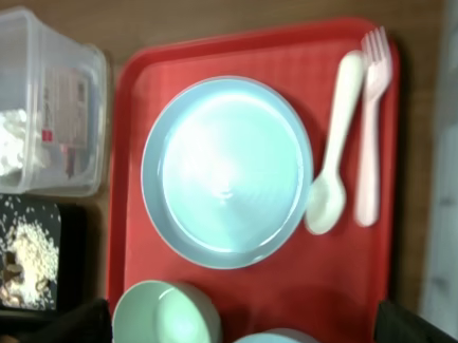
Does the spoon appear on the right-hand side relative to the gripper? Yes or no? Yes.
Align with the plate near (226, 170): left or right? left
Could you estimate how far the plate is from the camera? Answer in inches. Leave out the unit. 13.7
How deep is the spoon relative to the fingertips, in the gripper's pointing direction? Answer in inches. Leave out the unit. 8.4
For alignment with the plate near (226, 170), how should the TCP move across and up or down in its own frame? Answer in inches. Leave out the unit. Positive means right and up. -0.7, -2.2
